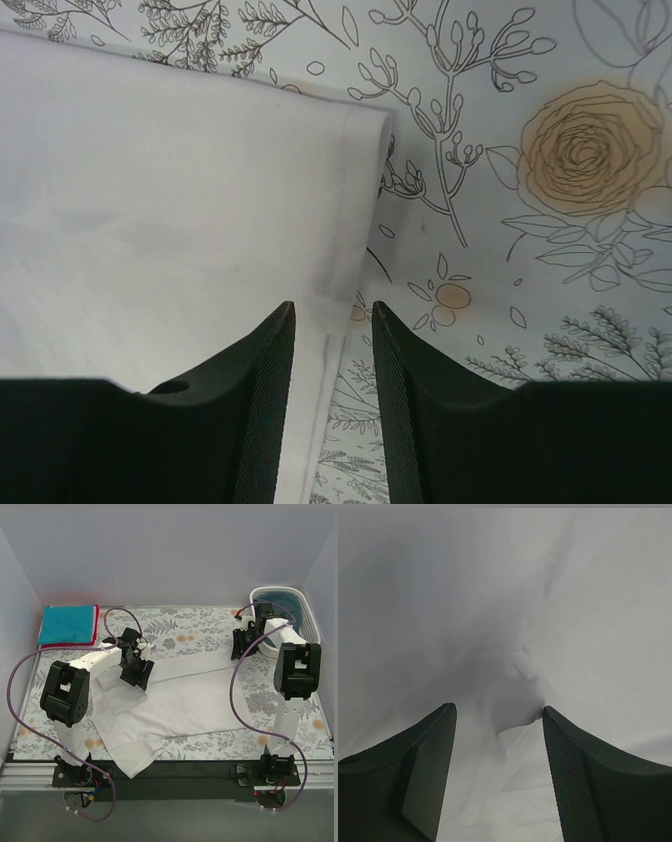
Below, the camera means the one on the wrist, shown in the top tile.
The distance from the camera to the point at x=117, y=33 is 0.16m.
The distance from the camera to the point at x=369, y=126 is 0.14m.
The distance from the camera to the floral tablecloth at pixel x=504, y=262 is 0.14m.
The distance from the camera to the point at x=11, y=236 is 0.24m.
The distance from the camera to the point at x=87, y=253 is 0.22m.
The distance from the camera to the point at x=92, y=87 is 0.17m.
